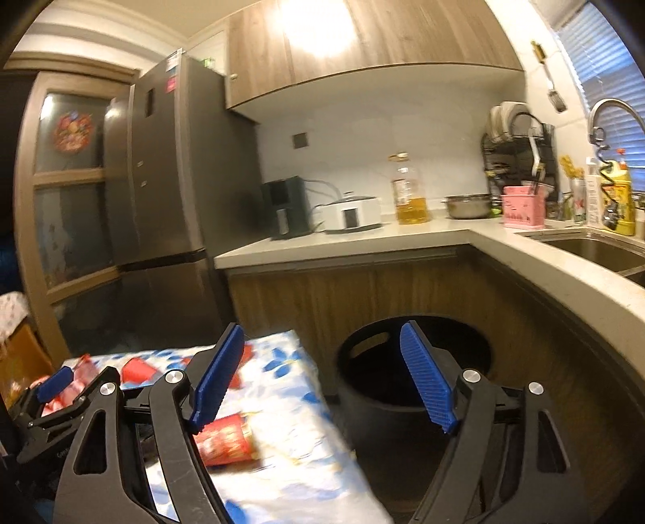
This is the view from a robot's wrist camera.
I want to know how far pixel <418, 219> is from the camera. In this image, the depth of pixel <418, 219> is roughly 1.067 m.
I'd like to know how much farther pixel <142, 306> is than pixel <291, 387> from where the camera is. Pixel <142, 306> sits deeper in the scene than pixel <291, 387>, by 0.664 m.
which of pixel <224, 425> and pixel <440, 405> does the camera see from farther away Between pixel <224, 425> and pixel <440, 405>, the object deeper in the scene is pixel <224, 425>.
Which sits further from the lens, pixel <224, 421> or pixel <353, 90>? Comparing pixel <353, 90> with pixel <224, 421>, the object at greater depth is pixel <353, 90>.
